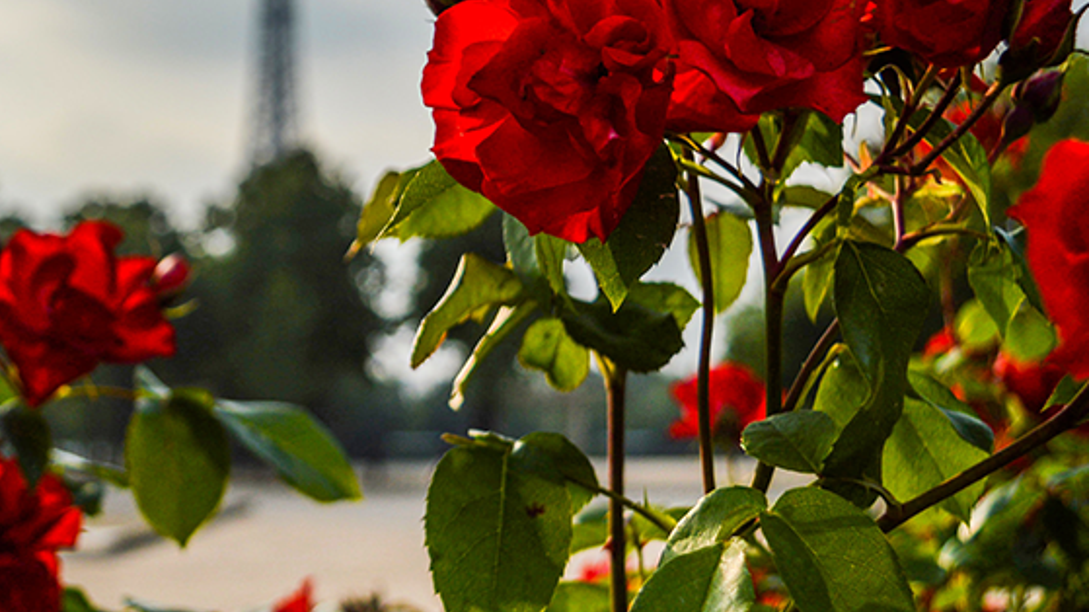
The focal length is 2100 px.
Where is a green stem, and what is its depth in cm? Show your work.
Pixel: (704, 334)
Edge pixels: (692, 174), (708, 494)
Size in the image = √((708 - 692)² + (494 - 174)²) = 320 px
Real size ≈ 9.3 cm
Depth = focal length · real size / size in the image = 2100 · 9.3 / 320 = 61.0 cm
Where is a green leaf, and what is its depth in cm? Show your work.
Pixel: (875, 345)
Edge pixels: (865, 476), (883, 248)
Size in the image = √((883 - 865)² + (476 - 248)²) = 229 px
Real size ≈ 6.2 cm
Depth = focal length · real size / size in the image = 2100 · 6.2 / 229 = 56.9 cm
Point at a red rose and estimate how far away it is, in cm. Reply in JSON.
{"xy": [554, 80], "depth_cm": 52.4}
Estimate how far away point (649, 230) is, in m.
0.555
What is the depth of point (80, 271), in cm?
88.5
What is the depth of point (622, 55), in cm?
52.1
